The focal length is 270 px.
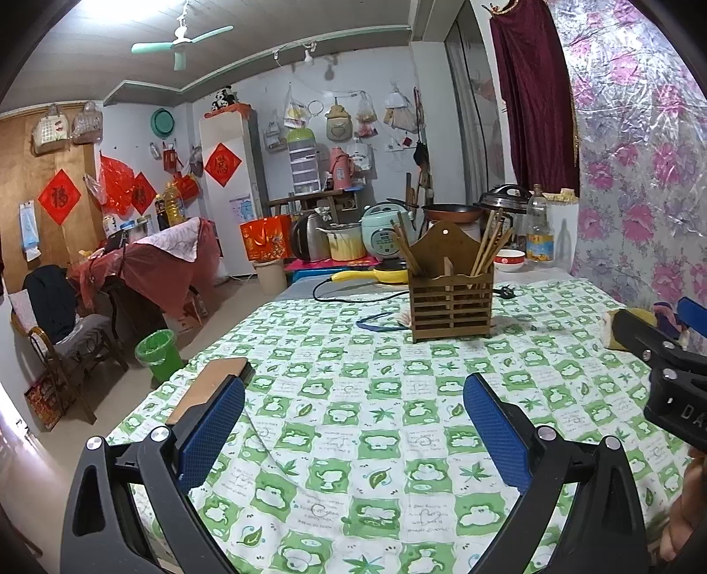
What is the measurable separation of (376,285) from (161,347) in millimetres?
1096

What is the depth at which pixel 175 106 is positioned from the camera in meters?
1.982

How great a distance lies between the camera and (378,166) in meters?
2.319

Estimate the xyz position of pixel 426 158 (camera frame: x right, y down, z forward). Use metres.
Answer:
(0.641, -1.278, 2.148)

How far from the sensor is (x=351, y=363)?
0.419m

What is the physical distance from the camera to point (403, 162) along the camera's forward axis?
7.457ft

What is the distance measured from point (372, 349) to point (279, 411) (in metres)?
0.188

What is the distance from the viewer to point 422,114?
76.50 inches

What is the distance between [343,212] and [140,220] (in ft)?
5.510

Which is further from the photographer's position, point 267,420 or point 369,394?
point 369,394

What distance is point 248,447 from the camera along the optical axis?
0.826 feet

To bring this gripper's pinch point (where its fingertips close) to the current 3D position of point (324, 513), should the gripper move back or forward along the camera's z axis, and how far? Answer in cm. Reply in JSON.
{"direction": "forward", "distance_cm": 4.7}

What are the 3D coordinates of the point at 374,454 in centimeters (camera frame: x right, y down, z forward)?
(2.1, 15.7, 24.6)

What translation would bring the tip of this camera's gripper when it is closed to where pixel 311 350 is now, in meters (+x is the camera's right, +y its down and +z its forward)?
(-0.077, 0.054, 0.344)

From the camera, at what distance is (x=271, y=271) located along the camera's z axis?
205.6 cm

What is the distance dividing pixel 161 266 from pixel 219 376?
1.368 metres

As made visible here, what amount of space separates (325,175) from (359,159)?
0.342 meters

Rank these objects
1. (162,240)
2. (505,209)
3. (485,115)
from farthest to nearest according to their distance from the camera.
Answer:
(485,115), (162,240), (505,209)

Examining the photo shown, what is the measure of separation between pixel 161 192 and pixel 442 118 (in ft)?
9.292

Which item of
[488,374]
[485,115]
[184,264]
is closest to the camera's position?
[488,374]

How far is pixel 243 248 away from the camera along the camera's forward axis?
252.2cm

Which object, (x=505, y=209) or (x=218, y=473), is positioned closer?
(x=218, y=473)

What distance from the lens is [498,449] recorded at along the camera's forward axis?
65 millimetres

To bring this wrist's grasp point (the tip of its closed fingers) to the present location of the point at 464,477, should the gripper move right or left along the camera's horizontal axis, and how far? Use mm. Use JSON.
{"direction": "right", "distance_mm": 102}

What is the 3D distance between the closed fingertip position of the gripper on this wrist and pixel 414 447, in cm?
17.7

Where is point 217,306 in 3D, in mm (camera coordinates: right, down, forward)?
(-1161, 52, 2099)

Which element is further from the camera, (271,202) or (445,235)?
(271,202)
